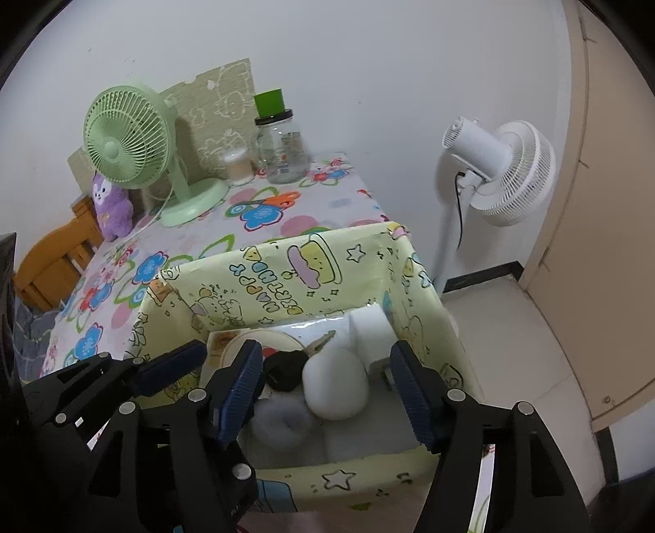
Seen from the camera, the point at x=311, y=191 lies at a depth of 0.423 metres.
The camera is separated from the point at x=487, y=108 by 0.480 metres.
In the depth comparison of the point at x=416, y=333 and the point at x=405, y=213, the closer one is the point at x=416, y=333.
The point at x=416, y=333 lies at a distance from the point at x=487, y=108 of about 0.749 metres.
